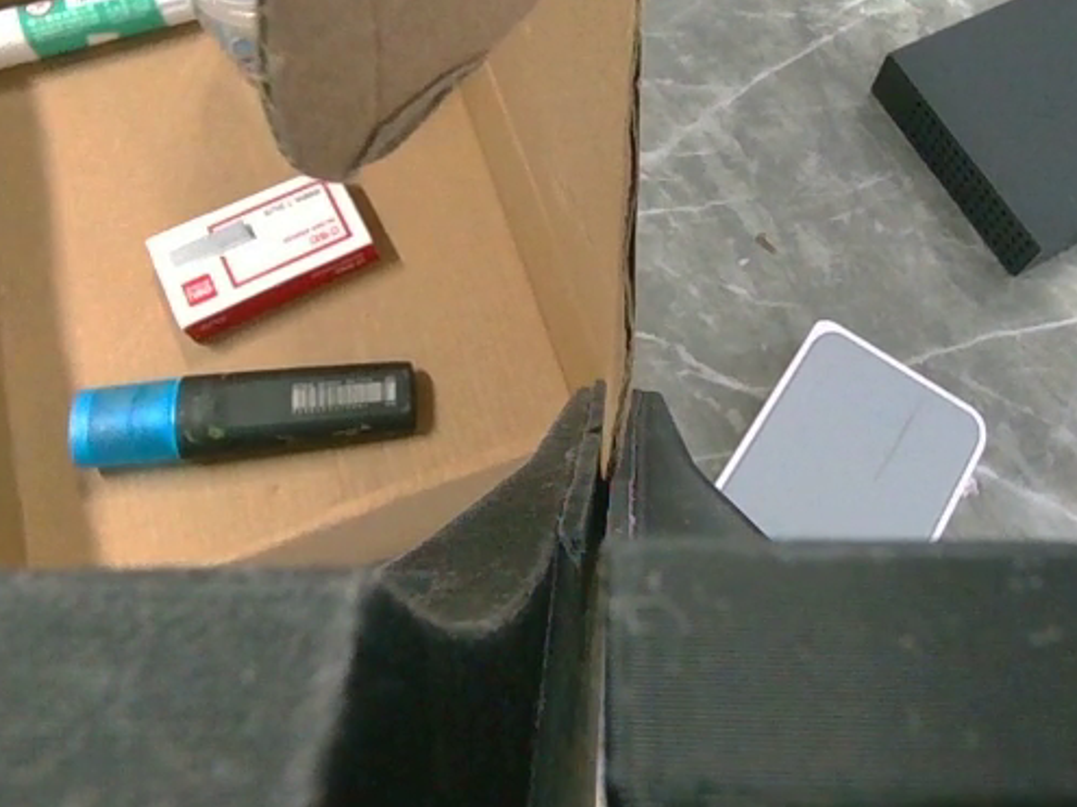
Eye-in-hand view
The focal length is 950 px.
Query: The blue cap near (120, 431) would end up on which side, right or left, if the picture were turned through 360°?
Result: Left.
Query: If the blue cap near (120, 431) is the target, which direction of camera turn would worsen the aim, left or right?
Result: Right.
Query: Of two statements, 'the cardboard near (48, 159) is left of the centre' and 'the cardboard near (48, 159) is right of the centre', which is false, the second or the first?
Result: The second.
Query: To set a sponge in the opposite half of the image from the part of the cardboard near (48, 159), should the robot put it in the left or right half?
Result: Right.
